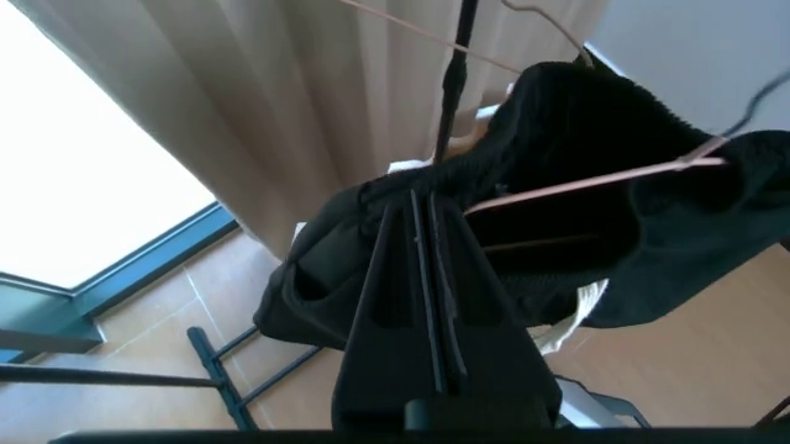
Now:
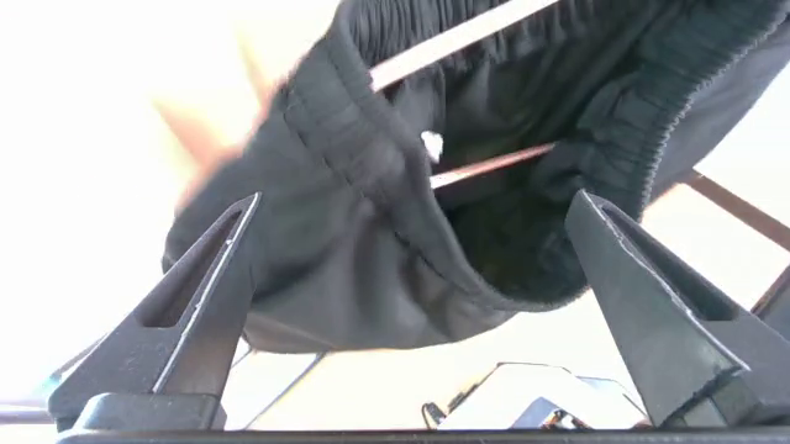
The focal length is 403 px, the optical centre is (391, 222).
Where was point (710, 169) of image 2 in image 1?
hidden
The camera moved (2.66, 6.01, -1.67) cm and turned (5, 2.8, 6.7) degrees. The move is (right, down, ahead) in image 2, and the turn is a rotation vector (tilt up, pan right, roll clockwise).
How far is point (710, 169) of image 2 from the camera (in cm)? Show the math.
Same point in image 1: hidden, so can't triangulate
Estimated depth ≈ 133.5 cm
